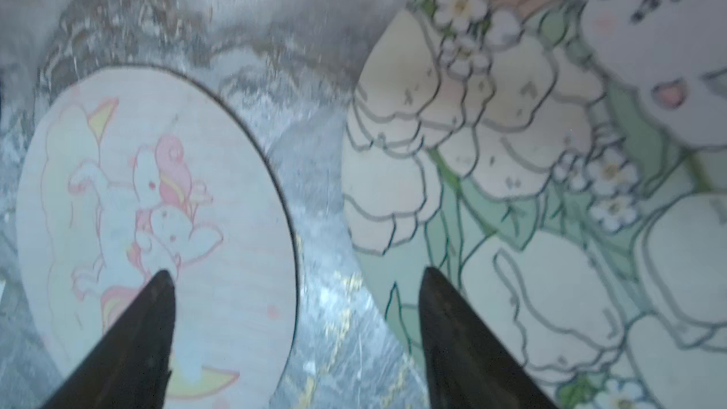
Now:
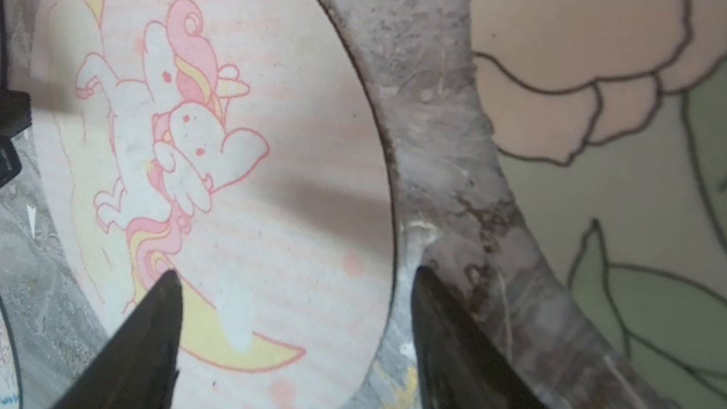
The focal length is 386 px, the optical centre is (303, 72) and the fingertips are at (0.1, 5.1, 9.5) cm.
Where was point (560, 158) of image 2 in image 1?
[380, 251]
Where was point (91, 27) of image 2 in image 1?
[90, 142]
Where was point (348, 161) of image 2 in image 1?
[273, 248]
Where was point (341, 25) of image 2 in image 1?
[274, 169]
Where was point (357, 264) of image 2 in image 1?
[276, 311]
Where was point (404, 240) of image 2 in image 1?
[306, 297]
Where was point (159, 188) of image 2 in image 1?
[135, 263]
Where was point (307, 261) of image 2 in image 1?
[243, 312]
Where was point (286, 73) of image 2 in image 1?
[238, 192]
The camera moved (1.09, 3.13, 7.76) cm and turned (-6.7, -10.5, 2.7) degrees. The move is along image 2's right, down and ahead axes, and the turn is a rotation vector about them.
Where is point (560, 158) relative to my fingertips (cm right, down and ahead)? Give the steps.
Match in image 1: (380, 251)
Lens distortion: small
With the camera's turn undone = (380, 251) rotated by (6.7, 10.5, -2.7) degrees = (459, 201)
Disparity in x = 459 - 560 = -101 px
Pixels from centre = 459 - 303 = 156 px
Depth = (focal length * move right - pixels from centre * move ahead) / disparity = (386 * 1.09 - 156 * 7.76) / (-101) = (420.74 - 1210.56) / (-101) = -789.82 / (-101) = 7.8 cm
Right of the camera = (x - centre x) * depth / focal length = (560 - 303) * 7.8 / 386 = 5.2 cm
Down from the camera = (y - centre y) * depth / focal length = (158 - 72) * 7.8 / 386 = 1.7 cm
Offset = (right, down, depth) - fingertips = (5.2, 1.7, 7.8) - (0.1, 5.1, 9.5) = (5.1, -3.4, -1.7) cm
Between the fingers? no
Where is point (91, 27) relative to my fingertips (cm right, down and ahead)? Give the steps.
Match in image 1: (90, 142)
Lens distortion: small
With the camera's turn undone = (90, 142) rotated by (6.7, 10.5, -2.7) degrees = (179, 100)
Disparity in x = 179 - 91 = 88 px
Pixels from centre = 179 - 303 = -124 px
Depth = (focal length * move right - pixels from centre * move ahead) / disparity = (386 * 1.09 - (-124) * 7.76) / 88 = (420.74 - (-962.24)) / 88 = 1382.98 / 88 = 15.7 cm
Right of the camera = (x - centre x) * depth / focal length = (91 - 303) * 15.7 / 386 = -8.6 cm
Down from the camera = (y - centre y) * depth / focal length = (27 - 72) * 15.7 / 386 = -1.8 cm
Offset = (right, down, depth) - fingertips = (-8.6, -1.8, 15.7) - (0.1, 5.1, 9.5) = (-8.7, -6.9, 6.2) cm
Between the fingers? no
